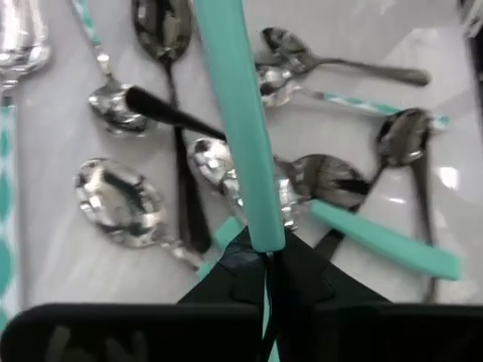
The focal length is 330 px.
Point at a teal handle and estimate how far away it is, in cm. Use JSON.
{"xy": [425, 259], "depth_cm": 21.4}
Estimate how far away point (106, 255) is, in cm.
17.8
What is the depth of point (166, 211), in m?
0.196
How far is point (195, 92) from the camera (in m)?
0.231
